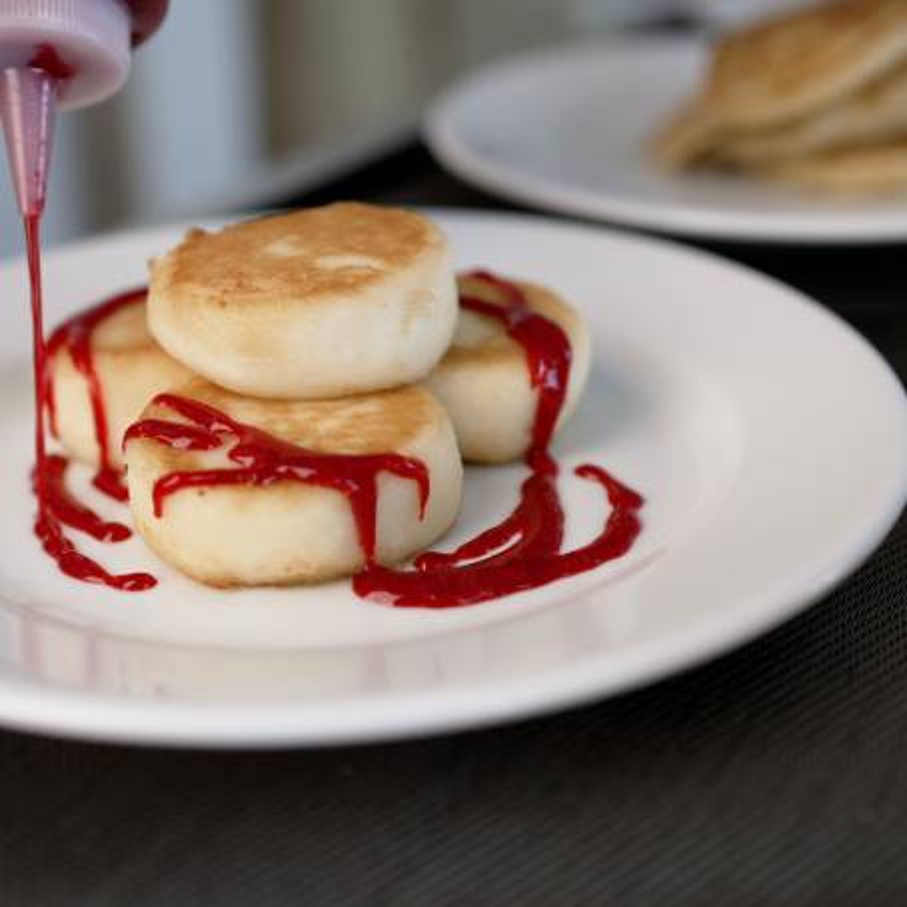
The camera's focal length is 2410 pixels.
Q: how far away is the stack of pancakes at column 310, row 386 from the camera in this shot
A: Approximately 0.497 meters
